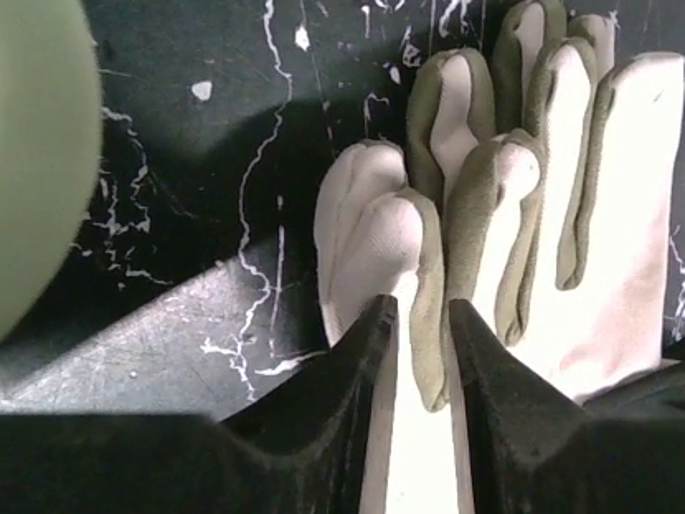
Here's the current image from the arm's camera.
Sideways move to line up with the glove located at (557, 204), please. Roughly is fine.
Right by 4 centimetres
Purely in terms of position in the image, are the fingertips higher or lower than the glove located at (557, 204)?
Lower
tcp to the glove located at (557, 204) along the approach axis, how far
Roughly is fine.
4 centimetres
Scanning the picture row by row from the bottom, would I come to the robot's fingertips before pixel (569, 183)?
Yes
